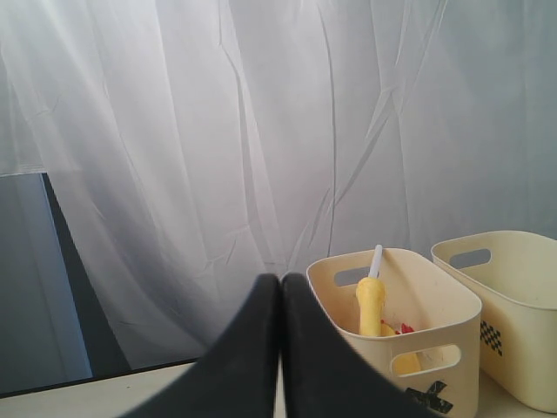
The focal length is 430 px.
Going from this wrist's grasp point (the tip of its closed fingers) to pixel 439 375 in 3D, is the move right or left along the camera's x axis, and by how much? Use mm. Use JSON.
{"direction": "right", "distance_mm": 176}

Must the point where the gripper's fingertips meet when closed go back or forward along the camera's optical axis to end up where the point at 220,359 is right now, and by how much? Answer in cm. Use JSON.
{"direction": "back", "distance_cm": 4.4}

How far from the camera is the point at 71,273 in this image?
968mm

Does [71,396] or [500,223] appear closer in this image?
[71,396]

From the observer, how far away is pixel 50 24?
2.449 ft

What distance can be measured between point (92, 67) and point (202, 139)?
0.738 feet

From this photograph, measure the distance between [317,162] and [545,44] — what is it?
476mm

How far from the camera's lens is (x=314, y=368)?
0.07 meters

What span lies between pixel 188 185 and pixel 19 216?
1.337ft

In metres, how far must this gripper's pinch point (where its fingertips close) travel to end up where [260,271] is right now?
0.75

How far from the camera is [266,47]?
2.504 ft

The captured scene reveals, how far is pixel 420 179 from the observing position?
0.84 metres

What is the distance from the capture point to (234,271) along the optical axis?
86.2 cm

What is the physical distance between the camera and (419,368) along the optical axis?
56.3 cm

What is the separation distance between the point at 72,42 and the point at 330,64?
17.81 inches

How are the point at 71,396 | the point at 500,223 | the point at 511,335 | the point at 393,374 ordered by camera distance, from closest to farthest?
the point at 393,374 < the point at 511,335 < the point at 71,396 < the point at 500,223

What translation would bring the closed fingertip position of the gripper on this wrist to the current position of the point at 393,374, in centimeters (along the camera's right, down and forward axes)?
(12.4, 16.7, 34.5)

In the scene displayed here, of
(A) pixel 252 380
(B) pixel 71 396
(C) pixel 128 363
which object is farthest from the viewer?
(C) pixel 128 363

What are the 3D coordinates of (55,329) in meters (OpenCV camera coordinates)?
(-0.524, 0.331, 1.022)

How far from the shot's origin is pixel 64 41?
75.2 centimetres

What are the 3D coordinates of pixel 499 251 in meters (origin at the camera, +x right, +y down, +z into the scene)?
(0.368, 0.102, 0.715)

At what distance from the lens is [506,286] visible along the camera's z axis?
71.8cm

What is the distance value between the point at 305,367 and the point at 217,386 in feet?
0.05

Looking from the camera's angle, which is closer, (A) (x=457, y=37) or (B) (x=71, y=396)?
(B) (x=71, y=396)

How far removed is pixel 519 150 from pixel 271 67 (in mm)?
509

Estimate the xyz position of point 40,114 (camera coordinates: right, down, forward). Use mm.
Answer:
(-441, -139, 806)
